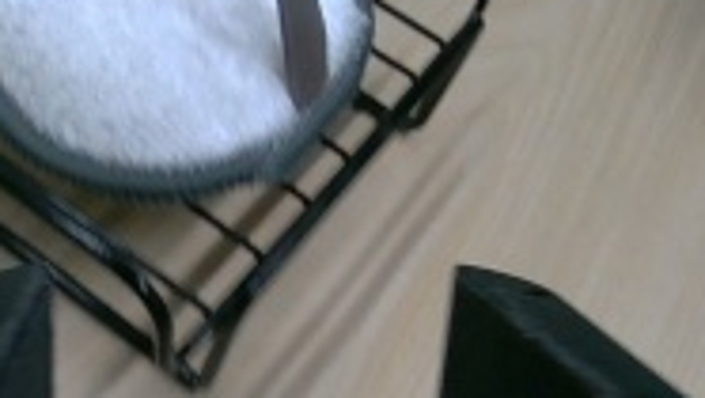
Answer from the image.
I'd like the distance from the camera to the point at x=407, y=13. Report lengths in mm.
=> 287
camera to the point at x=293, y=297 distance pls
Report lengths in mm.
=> 203
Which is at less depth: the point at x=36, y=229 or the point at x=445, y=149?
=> point at x=36, y=229
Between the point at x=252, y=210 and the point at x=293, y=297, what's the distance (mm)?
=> 27
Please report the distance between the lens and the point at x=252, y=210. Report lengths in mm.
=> 215
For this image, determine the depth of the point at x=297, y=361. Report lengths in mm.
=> 192
